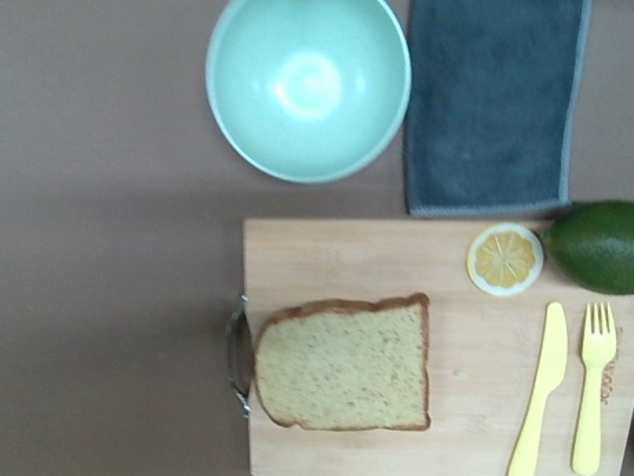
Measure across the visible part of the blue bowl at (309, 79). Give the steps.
Actual span ~ 13.4 cm
Opposite edges: (207, 73), (410, 73)
Span in the image = 410 - 207 = 203 px
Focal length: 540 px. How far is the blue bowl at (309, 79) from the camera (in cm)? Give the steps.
Depth = focal length * actual span / span in the image = 540 * 13.4 / 203 = 35.6 cm
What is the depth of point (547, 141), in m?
0.399
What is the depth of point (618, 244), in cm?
34.8
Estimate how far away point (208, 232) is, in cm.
43.9
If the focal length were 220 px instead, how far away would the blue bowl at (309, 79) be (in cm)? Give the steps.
Depth = focal length * actual span / span in the image = 220 * 13.4 / 203 = 14.5 cm
